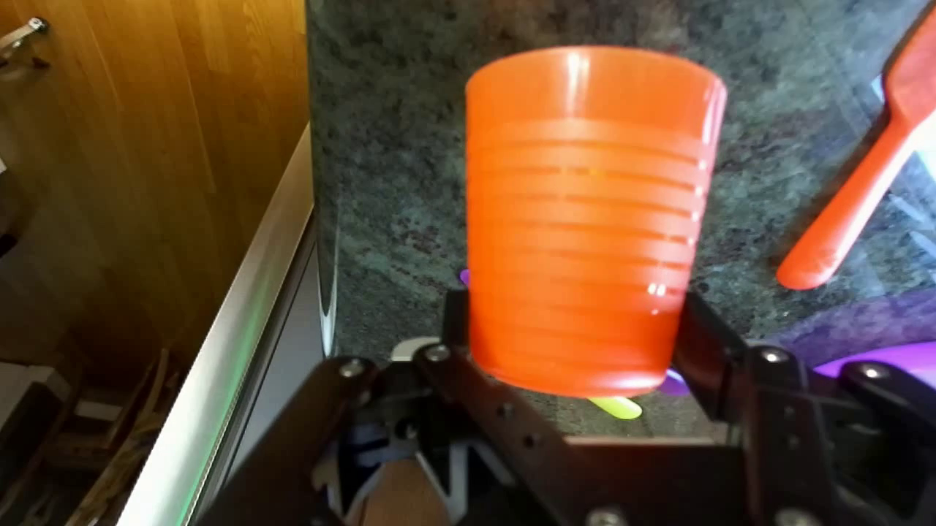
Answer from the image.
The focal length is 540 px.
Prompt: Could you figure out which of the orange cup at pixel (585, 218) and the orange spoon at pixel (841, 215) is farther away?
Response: The orange spoon

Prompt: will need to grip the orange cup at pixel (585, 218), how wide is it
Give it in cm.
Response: 6.3 centimeters

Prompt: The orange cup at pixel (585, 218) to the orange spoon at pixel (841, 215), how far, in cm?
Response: 15.0 centimeters

